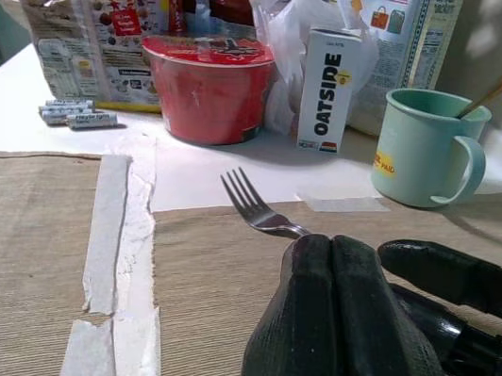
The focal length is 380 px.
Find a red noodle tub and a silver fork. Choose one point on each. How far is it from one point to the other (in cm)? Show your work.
Red noodle tub: pixel (212, 80), depth: about 35.2 cm
Silver fork: pixel (259, 216), depth: about 30.2 cm
Offset across the image: about 13.6 cm
Depth offset = 35.2 - 30.2 = 5.0 cm
Straight-line distance = sqrt(offset across the image^2 + depth offset^2) = sqrt(13.6^2 + 5.0^2) = 14.5 cm
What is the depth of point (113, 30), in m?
0.391
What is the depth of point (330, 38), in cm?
33.1
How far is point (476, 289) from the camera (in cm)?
19.8
